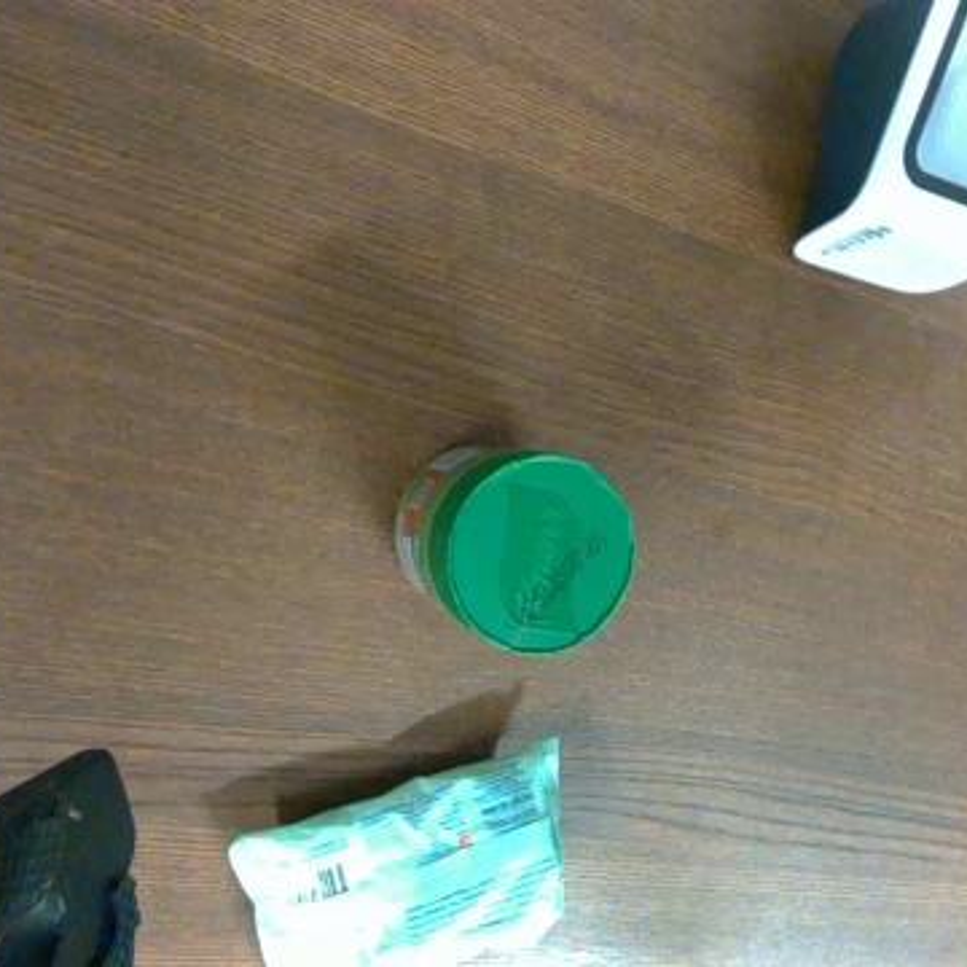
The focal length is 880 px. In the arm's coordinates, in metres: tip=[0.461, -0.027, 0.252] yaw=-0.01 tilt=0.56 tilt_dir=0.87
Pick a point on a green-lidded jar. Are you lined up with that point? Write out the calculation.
Green-lidded jar: pixel (514, 514)
Spot straight below the gripper: (313, 550)
Offset right in the image ~ 0.053 m
Offset up in the image ~ 0.018 m
Image right, in the arm's axes = (cos(yaw), sin(yaw)) = (cos(-0.01), sin(-0.01)) = (1.000, -0.010)
Image up, in the arm's axes = (-sin(yaw), cos(yaw)) = (0.010, 1.000)
Move = offset right * image right + offset up * image up = 0.053 * (1.000, -0.010) + 0.018 * (0.010, 1.000) = (0.053, 0.017) m
New position = tip + move = (0.461, -0.027) + (0.053, 0.017) = (0.514, -0.010) m
Distance to move = sqrt(0.053**2 + 0.017**2) = 0.056 m
Lined up (within 0.02 m)? 0.056 >= 0.02, so no
